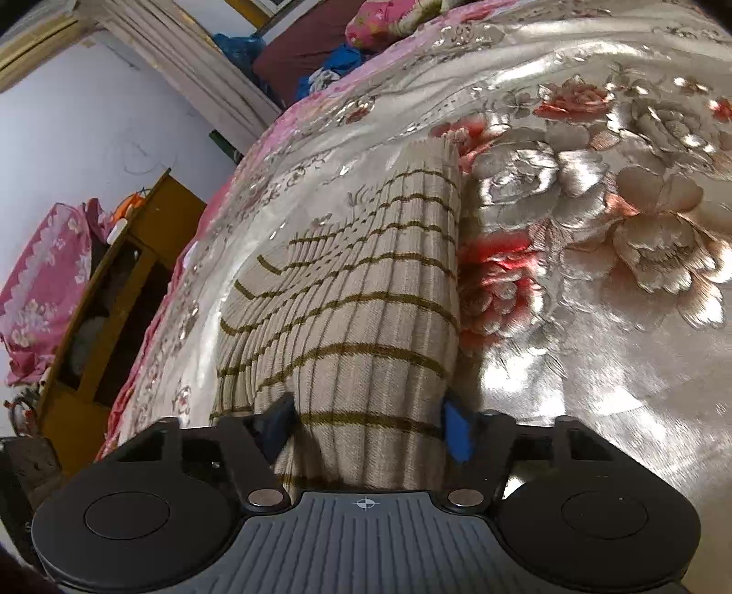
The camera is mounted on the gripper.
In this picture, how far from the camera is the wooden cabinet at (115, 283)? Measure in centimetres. 103.8 centimetres
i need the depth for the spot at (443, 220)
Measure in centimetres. 16.0 centimetres
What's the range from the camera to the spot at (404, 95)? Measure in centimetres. 42.2 centimetres
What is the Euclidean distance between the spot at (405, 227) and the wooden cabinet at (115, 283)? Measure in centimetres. 131.5 centimetres
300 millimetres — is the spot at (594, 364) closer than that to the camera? yes
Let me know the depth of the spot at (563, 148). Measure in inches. 7.7 inches
